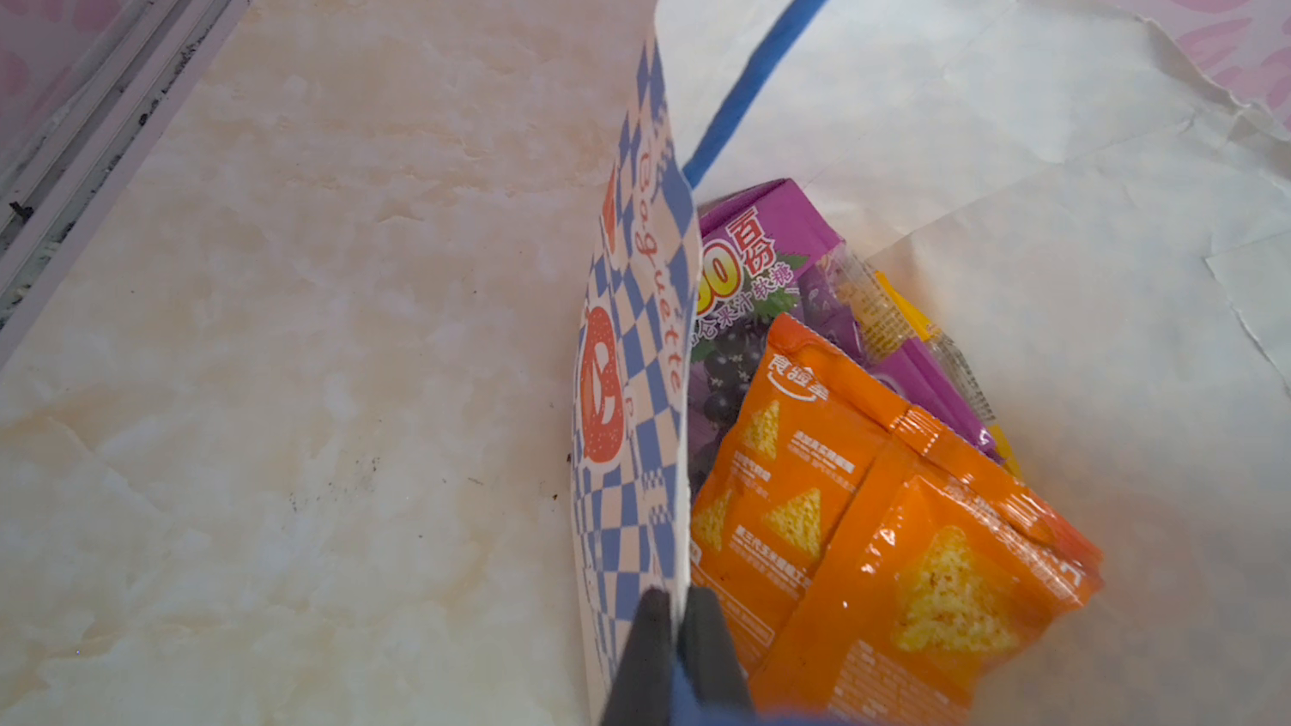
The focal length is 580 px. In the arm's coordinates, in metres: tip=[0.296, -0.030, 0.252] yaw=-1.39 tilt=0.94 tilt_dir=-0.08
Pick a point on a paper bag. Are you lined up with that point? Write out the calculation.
Paper bag: pixel (628, 311)
Spot straight below the gripper: (516, 588)
Gap right in the picture ≈ -0.005 m, after correcting for the viewing angle (in raw pixels, the point is right of the landing spot)
Gap up in the picture ≈ 0.055 m
Picture right, in the arm's axes = (cos(yaw), sin(yaw)) = (cos(-1.39), sin(-1.39)) = (0.180, -0.984)
Picture up, in the arm's axes = (-sin(yaw), cos(yaw)) = (0.984, 0.180)
Move = gap right × picture right + gap up × picture up = -0.005 × (0.180, -0.984) + 0.055 × (0.984, 0.180) = (0.053, 0.015) m
Goal = tip + move = (0.296, -0.030) + (0.053, 0.015) = (0.349, -0.015) m
Length of the move = √(0.053² + 0.015²) = 0.055 m
Lined up (within 0.02 m)? 0.055 ≥ 0.02, so no
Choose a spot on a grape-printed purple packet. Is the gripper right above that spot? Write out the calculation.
Grape-printed purple packet: pixel (761, 258)
Spot straight below the gripper: (516, 588)
Gap right in the picture ≈ 0.085 m
Gap up in the picture ≈ 0.130 m
Picture right, in the arm's axes = (cos(yaw), sin(yaw)) = (cos(-1.39), sin(-1.39)) = (0.180, -0.984)
Picture up, in the arm's axes = (-sin(yaw), cos(yaw)) = (0.984, 0.180)
Move = gap right × picture right + gap up × picture up = 0.085 × (0.180, -0.984) + 0.130 × (0.984, 0.180) = (0.143, -0.060) m
Goal = tip + move = (0.296, -0.030) + (0.143, -0.060) = (0.439, -0.090) m
Length of the move = √(0.143² + (-0.060)²) = 0.155 m
Lined up (within 0.02 m)? 0.155 ≥ 0.02, so no
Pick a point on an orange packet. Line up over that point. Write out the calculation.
Orange packet: pixel (807, 490)
Spot straight below the gripper: (516, 588)
Gap right in the picture ≈ 0.093 m
Gap up in the picture ≈ 0.033 m
Picture right, in the arm's axes = (cos(yaw), sin(yaw)) = (cos(-1.39), sin(-1.39)) = (0.180, -0.984)
Picture up, in the arm's axes = (-sin(yaw), cos(yaw)) = (0.984, 0.180)
Move = gap right × picture right + gap up × picture up = 0.093 × (0.180, -0.984) + 0.033 × (0.984, 0.180) = (0.049, -0.086) m
Goal = tip + move = (0.296, -0.030) + (0.049, -0.086) = (0.345, -0.116) m
Length of the move = √(0.049² + (-0.086)²) = 0.099 m
Lined up to begin with (within 0.02 m)? 0.099 ≥ 0.02, so no
